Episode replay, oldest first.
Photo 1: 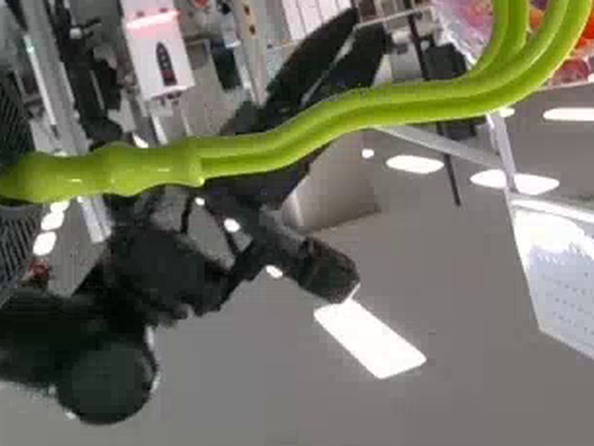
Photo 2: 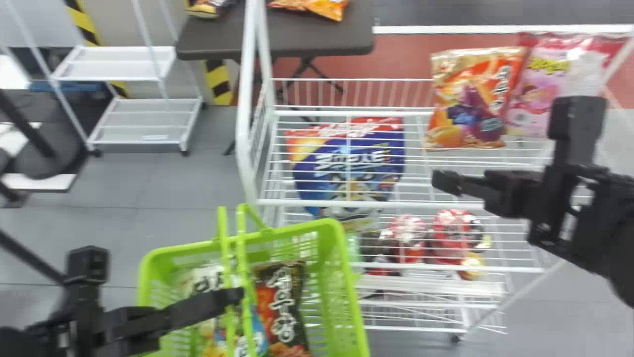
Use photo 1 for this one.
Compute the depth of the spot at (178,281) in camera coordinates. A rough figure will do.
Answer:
approximately 558 mm
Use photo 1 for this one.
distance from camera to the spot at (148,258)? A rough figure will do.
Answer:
approximately 552 mm
